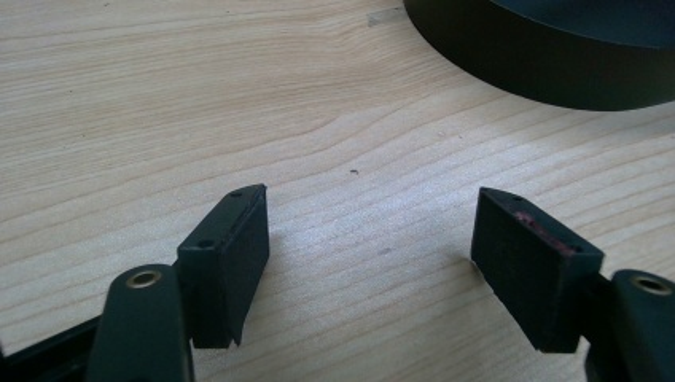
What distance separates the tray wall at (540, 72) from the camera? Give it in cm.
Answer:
About 13.7 centimetres.
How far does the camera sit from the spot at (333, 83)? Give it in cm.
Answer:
About 14.9 centimetres.
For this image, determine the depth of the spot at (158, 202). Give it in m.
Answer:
About 0.119 metres.
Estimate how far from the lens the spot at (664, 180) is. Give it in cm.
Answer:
About 12.9 centimetres.
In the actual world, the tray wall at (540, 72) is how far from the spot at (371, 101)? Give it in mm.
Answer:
About 68 millimetres.
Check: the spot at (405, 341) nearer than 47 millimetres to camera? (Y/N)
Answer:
N.
